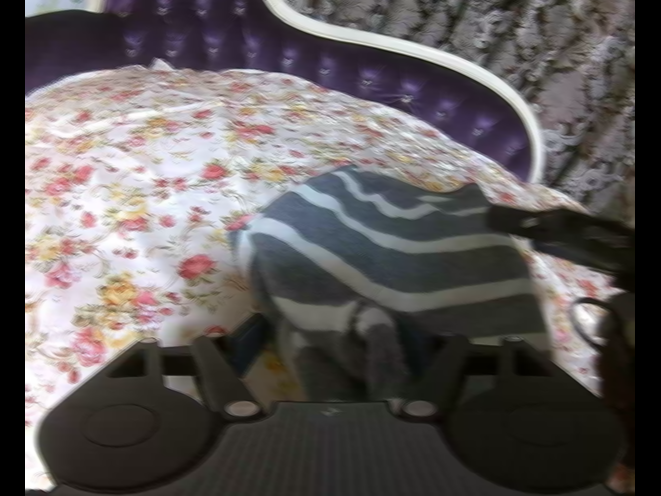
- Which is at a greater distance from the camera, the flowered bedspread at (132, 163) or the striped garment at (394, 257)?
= flowered bedspread
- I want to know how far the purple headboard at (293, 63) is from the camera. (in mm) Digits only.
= 591
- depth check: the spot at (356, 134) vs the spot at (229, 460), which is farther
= spot at (356, 134)
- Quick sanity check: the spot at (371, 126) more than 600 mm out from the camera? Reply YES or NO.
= NO
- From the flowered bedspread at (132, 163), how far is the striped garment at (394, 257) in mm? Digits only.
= 244
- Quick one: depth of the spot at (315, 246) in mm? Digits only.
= 162
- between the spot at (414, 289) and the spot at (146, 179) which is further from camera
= spot at (146, 179)
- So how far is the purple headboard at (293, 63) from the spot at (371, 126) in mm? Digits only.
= 302
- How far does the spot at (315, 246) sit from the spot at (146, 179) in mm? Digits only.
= 173
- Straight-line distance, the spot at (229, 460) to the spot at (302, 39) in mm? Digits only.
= 736
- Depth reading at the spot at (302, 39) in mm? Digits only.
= 566
